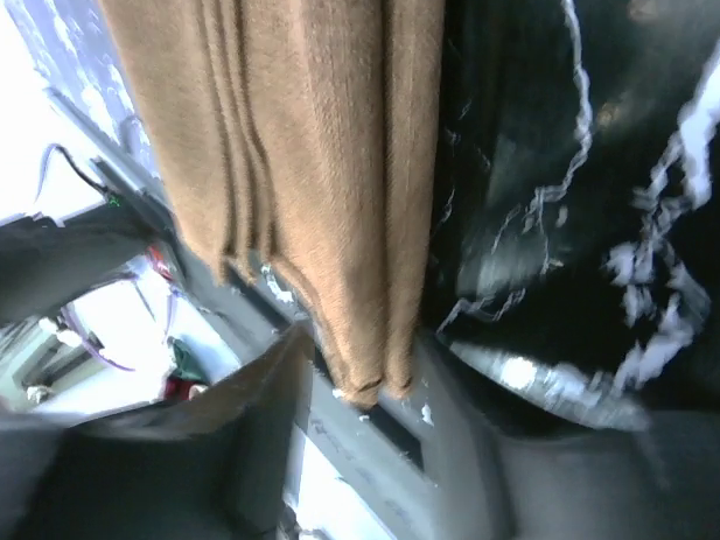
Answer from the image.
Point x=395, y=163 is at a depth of 103 millimeters.
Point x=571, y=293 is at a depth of 101 millimeters.
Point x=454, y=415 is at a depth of 76 millimeters.
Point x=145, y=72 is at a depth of 179 millimeters.
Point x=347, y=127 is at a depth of 95 millimeters.
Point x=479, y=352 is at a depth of 138 millimeters.
